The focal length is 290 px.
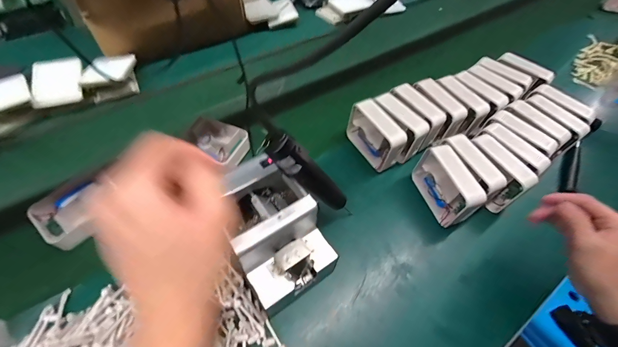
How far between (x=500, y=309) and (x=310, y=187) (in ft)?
1.199

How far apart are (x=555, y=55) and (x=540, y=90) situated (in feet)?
2.568

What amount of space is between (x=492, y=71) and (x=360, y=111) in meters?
0.337

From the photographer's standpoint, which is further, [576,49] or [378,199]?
[576,49]

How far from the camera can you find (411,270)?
49.0 centimetres

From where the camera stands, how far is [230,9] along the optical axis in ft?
2.654

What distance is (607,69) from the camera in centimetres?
80.2

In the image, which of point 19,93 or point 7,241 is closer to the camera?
point 7,241

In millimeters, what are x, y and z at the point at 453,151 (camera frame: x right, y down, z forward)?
(259, -39, 513)

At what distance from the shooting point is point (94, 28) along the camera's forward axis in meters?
0.682

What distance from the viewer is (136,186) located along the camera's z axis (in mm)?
175

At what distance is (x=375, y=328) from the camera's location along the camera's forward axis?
17.64 inches

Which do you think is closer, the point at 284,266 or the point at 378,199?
the point at 284,266

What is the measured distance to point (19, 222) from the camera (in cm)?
50.8

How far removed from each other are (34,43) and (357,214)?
1083 millimetres

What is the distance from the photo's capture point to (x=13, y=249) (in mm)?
487

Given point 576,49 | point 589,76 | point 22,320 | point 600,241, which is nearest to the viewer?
point 600,241

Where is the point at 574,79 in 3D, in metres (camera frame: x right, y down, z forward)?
(0.754, -0.266, 0.811)

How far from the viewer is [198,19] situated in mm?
800

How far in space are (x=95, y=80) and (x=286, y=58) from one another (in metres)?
0.489

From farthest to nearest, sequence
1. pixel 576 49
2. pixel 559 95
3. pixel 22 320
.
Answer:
pixel 576 49 > pixel 559 95 > pixel 22 320

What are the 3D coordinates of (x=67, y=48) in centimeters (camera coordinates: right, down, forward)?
(-75.4, -39.1, 89.2)

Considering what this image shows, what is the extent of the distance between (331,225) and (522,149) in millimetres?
375
